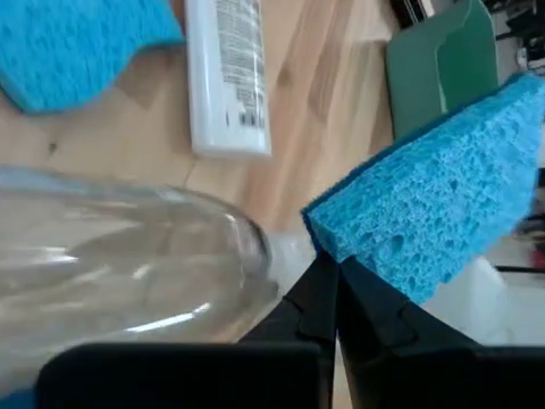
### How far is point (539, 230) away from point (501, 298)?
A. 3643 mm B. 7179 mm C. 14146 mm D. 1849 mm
A

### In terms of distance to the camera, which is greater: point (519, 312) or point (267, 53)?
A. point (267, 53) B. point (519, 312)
A

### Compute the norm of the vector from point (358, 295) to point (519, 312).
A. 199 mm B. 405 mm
A

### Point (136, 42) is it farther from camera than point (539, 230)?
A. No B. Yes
A

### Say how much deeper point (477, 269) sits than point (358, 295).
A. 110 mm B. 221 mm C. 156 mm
C

